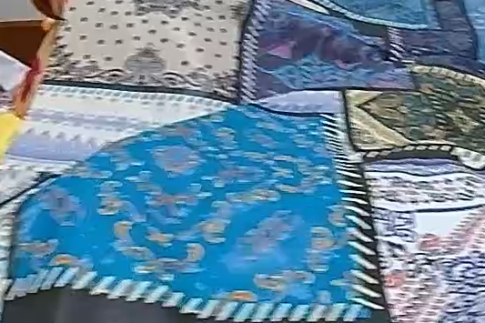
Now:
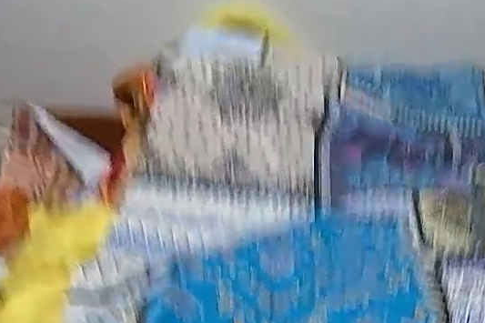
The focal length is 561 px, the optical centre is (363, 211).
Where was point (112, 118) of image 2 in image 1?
[33, 25]
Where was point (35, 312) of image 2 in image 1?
out of view
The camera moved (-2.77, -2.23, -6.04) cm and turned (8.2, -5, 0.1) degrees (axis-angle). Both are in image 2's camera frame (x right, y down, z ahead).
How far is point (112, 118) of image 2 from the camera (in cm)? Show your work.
In image 1: (33, 25)
Lens distortion: too large to triangulate
Depth ≈ 95.3 cm
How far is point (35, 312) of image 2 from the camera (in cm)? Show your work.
In image 1: out of view, so can't triangulate
Depth ≈ 42.1 cm
